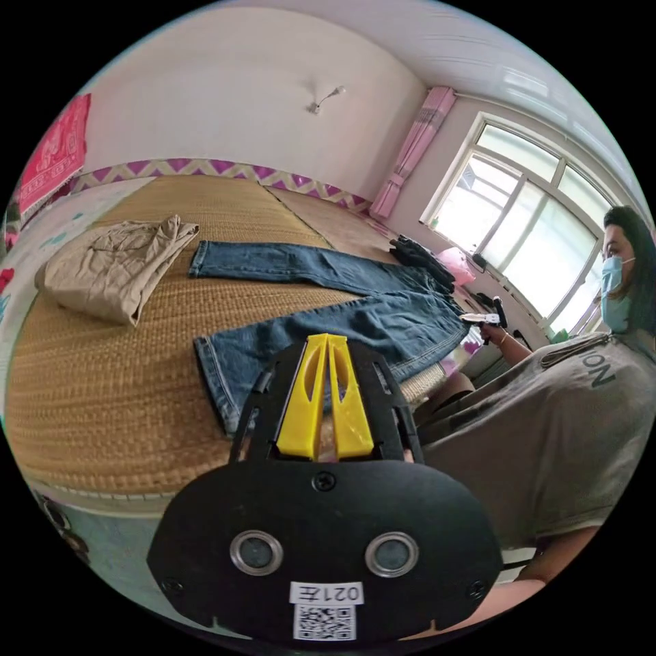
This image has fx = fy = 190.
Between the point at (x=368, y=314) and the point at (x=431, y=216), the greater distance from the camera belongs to the point at (x=431, y=216).
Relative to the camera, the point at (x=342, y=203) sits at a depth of 261.8 cm.
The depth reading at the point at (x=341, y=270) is 73.2 cm.
